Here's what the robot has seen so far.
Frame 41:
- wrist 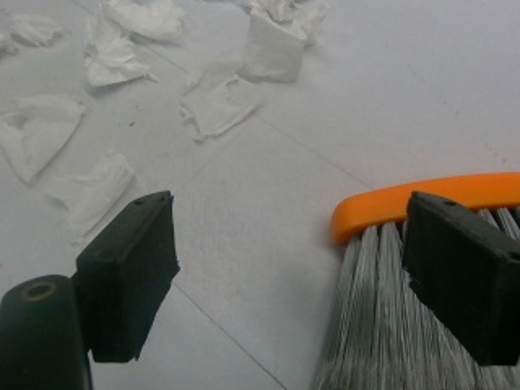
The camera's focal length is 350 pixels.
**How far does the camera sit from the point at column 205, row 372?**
The point at column 205, row 372 sits about 130mm away.

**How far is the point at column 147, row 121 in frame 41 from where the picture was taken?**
That's 191mm.

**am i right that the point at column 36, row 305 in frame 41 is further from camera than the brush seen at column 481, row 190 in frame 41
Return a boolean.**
False

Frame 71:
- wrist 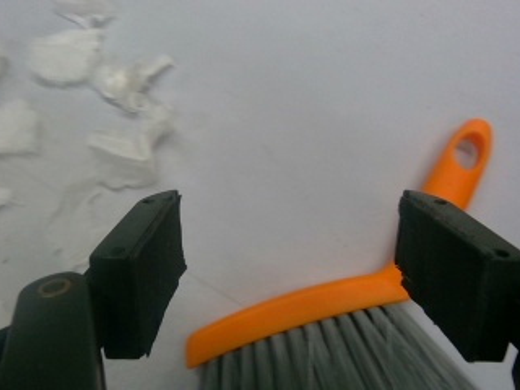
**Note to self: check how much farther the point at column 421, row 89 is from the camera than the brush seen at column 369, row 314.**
Just about 56mm.

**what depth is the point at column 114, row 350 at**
I'd say 70mm.

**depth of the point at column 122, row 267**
It's roughly 67mm from the lens.

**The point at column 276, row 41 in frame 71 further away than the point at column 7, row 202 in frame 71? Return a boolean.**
True

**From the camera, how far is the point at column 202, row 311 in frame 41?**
141mm.

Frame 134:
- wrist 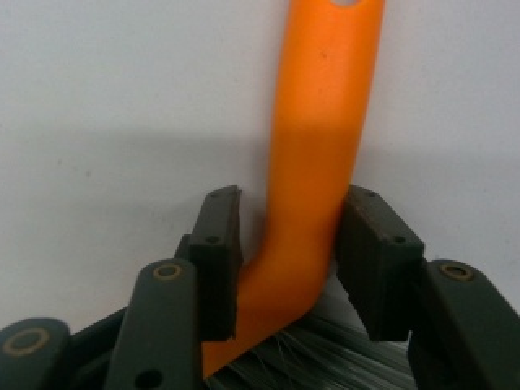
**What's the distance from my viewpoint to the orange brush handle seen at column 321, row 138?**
86mm.

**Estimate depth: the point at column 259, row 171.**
Depth: 106mm.

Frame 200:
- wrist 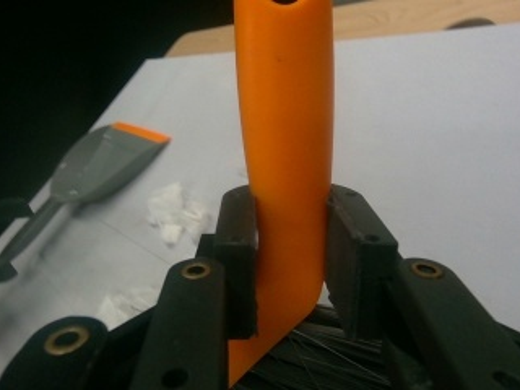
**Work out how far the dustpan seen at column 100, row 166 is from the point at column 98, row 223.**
My estimate is 117mm.

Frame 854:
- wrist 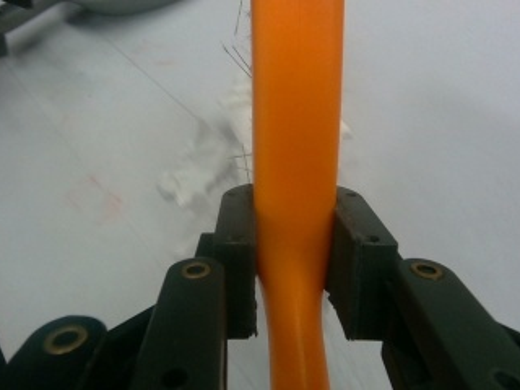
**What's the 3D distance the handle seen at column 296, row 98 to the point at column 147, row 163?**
It's about 209mm.

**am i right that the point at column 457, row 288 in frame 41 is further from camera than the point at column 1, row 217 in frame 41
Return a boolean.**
False

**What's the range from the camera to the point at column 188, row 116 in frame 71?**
It's 224mm away.

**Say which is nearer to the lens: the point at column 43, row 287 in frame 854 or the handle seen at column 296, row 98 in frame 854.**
The handle seen at column 296, row 98 in frame 854, I think.

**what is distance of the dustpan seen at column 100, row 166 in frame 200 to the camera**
521mm from the camera.

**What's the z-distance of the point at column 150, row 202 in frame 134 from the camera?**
Depth: 106mm.

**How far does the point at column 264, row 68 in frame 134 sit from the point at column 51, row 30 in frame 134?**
Around 62mm, point to point.

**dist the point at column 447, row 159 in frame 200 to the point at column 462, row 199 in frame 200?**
34mm

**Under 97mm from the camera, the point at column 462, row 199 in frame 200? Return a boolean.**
False

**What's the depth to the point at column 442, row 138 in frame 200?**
259mm, roughly.

